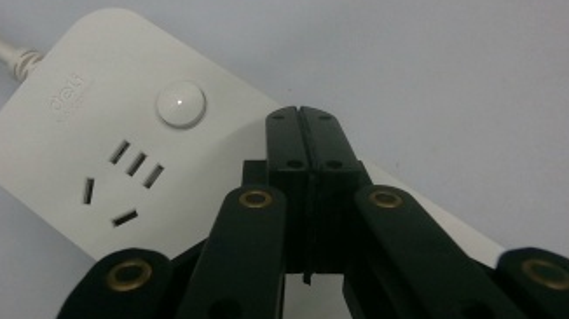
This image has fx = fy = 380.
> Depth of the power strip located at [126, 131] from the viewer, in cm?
11.4cm.
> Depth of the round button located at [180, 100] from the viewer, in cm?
11.4cm.
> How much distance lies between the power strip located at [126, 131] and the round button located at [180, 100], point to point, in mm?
19mm.
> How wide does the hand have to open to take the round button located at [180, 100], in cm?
1.4cm.
